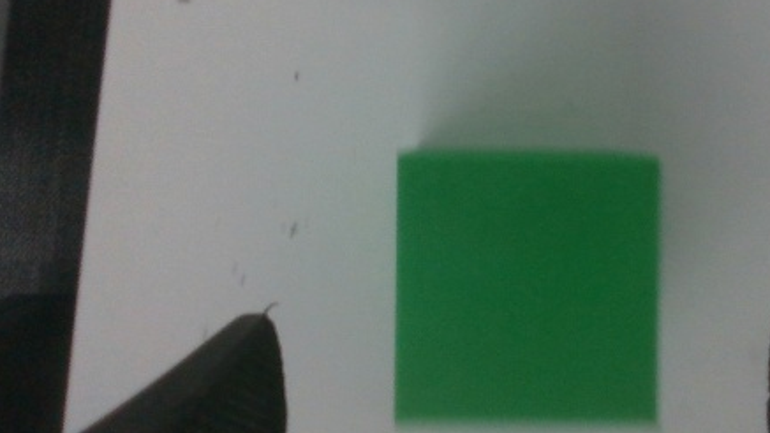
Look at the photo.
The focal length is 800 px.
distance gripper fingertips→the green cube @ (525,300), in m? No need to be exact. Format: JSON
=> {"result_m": 0.03}
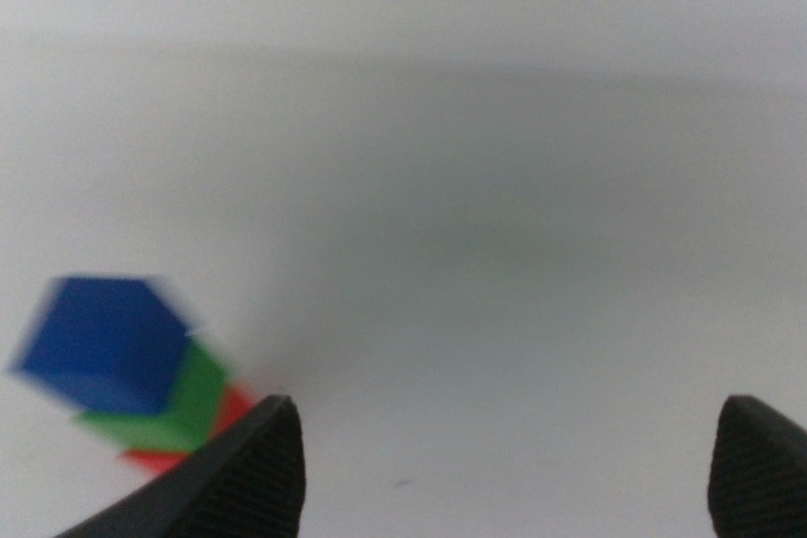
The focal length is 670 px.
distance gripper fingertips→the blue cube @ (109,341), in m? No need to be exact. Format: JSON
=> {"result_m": 0.25}
